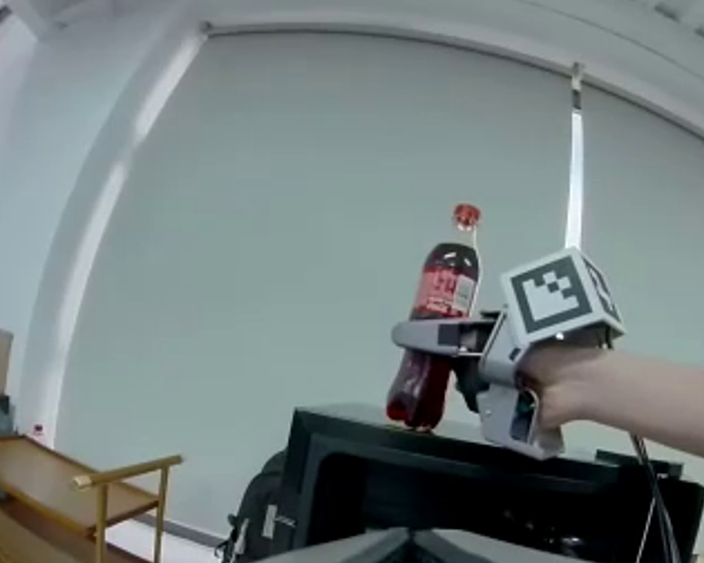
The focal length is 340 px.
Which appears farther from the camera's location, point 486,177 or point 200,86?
point 200,86

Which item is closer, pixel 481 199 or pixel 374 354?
pixel 374 354

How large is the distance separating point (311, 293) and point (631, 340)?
45.20 inches

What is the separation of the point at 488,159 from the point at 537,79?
0.589 metres

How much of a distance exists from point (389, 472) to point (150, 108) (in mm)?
1799

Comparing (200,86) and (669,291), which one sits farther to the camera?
(200,86)

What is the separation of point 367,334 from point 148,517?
1.092 meters

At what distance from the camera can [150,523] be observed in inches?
39.39

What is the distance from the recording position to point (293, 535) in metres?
0.262

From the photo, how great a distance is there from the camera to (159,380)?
3.669 feet

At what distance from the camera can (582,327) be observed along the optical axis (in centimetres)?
20.9

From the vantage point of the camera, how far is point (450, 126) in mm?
1312

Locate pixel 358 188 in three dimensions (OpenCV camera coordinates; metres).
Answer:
(0.020, -0.336, 1.255)

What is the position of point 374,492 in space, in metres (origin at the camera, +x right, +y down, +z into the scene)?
(0.030, 0.372, 0.520)

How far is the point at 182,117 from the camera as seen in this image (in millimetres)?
1492

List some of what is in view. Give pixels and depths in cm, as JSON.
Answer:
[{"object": "bottle", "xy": [445, 291], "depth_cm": 33.7}, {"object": "fridge", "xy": [436, 497], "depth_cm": 50.1}]

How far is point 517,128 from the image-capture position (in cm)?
128.4

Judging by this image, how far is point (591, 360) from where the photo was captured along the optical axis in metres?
0.211
